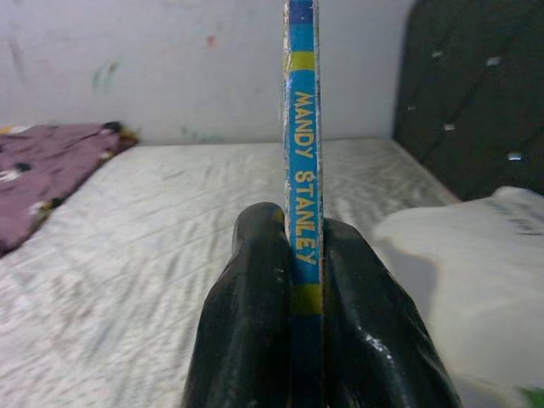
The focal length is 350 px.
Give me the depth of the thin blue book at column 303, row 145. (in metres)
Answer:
0.077
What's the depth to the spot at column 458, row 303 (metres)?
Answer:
0.436
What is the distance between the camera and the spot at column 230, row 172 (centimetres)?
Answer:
111.2
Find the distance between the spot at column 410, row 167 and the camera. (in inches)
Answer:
43.4
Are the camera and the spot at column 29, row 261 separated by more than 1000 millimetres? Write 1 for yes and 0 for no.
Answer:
0
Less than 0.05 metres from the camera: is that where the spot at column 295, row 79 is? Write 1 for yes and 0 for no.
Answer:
0
